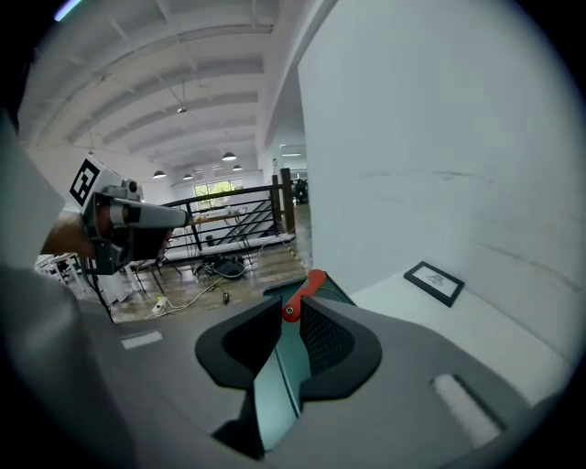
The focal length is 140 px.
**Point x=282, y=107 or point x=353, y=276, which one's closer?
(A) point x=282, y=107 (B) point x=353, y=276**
(B)

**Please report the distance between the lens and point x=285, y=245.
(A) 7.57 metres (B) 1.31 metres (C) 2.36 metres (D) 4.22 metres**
(C)

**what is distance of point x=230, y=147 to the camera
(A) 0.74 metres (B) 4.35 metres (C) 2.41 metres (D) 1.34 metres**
(B)

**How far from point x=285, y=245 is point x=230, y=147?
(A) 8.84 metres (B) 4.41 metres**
(B)

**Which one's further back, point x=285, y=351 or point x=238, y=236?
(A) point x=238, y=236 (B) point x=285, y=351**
(A)

